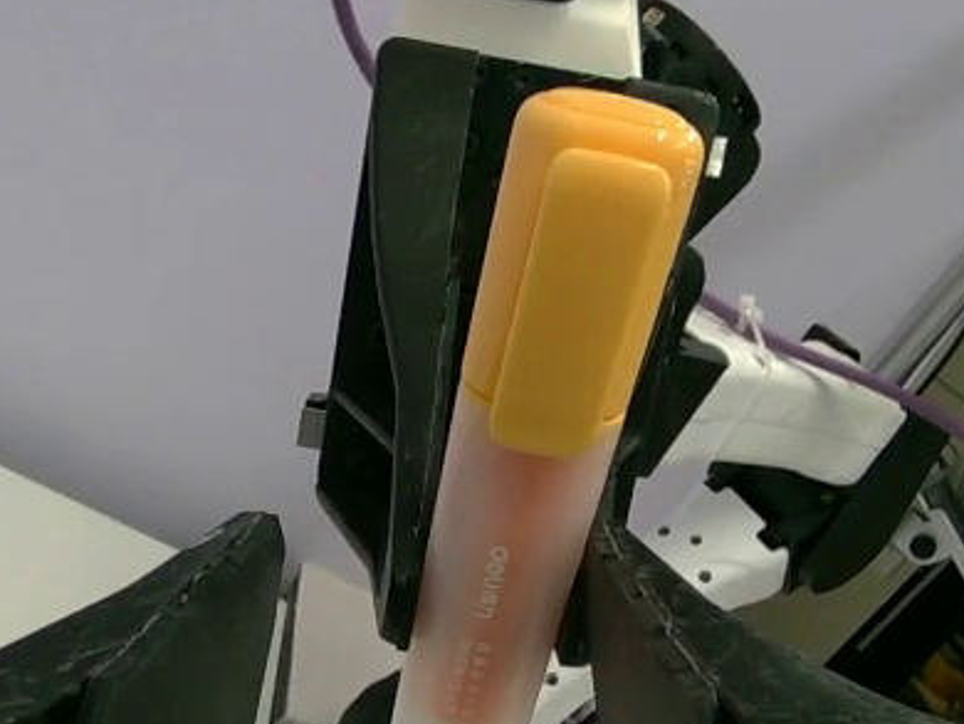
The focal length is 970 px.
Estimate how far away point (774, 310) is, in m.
0.733
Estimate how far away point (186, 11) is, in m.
0.620
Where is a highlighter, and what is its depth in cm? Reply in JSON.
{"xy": [599, 166], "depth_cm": 11.2}
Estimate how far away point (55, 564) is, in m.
0.653
